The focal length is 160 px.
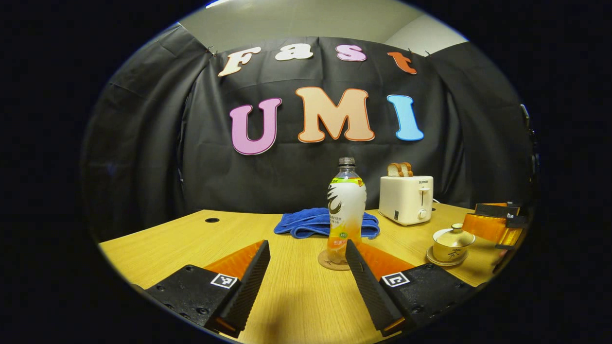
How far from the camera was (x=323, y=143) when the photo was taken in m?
0.70

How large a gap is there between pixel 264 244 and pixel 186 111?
0.91 metres

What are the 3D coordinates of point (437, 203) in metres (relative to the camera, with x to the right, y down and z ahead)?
(0.737, 0.198, 0.627)

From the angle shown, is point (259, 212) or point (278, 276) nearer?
point (278, 276)

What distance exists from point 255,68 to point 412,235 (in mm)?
1182

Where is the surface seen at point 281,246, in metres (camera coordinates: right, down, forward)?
(-0.059, 0.197, 0.322)

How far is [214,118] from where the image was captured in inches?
28.26

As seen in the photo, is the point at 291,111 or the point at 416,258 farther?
the point at 291,111

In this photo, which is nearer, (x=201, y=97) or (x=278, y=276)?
(x=278, y=276)

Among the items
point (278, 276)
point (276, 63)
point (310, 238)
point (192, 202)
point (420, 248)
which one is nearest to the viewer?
point (278, 276)

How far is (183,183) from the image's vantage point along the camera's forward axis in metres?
0.57

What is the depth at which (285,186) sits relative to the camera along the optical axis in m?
0.70

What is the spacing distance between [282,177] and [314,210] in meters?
0.29

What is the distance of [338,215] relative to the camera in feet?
0.73

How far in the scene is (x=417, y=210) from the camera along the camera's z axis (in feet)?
1.26

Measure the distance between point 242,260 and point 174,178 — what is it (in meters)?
0.73

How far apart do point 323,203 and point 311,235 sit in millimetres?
329

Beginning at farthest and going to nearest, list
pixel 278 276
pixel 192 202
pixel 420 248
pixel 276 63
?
pixel 276 63
pixel 192 202
pixel 420 248
pixel 278 276

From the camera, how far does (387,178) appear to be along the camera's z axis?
524mm

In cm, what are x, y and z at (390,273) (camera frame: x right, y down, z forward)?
(5.7, 7.8, 7.2)

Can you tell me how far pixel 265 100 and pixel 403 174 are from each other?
2.433 feet

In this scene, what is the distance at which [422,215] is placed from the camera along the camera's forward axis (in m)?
0.37

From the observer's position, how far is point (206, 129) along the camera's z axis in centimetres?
68.3
